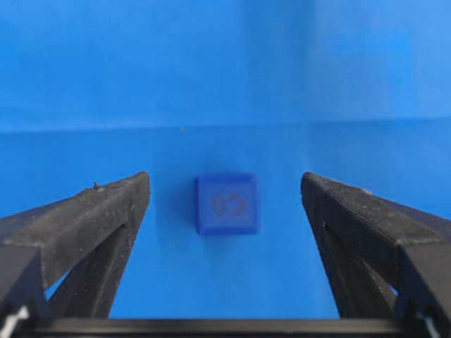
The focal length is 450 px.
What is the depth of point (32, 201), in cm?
31.8
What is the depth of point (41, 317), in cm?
8.9
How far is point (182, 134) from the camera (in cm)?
32.5
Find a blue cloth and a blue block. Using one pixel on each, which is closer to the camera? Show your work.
Blue cloth: at (225, 70), depth ≈ 32.7 cm
Blue block: at (227, 203), depth ≈ 28.1 cm
Compare the depths: 28.1 < 32.7
Closer to the camera: blue block
